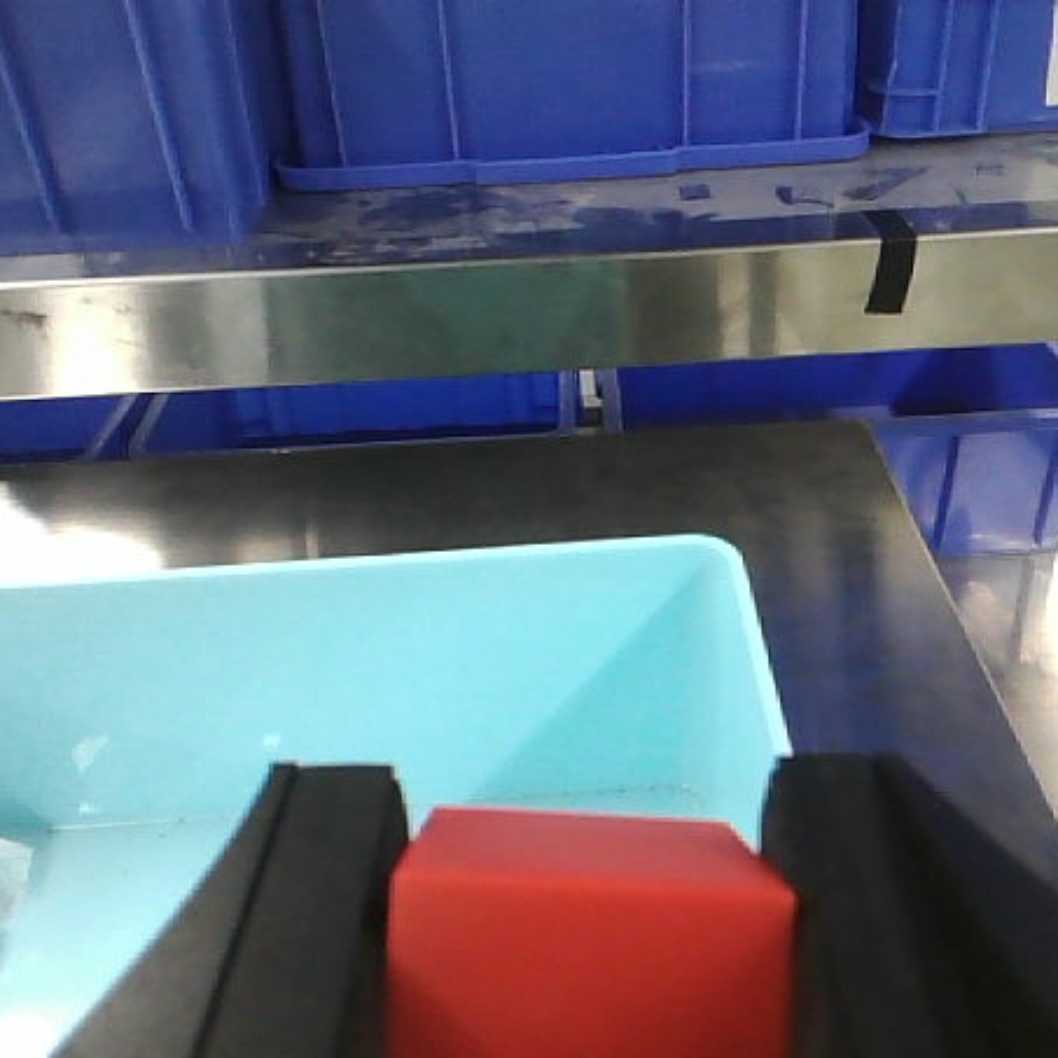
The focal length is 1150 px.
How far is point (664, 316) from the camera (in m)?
0.559
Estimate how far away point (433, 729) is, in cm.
38.6
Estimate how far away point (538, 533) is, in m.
0.535
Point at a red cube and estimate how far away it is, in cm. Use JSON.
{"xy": [592, 968], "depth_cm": 9.2}
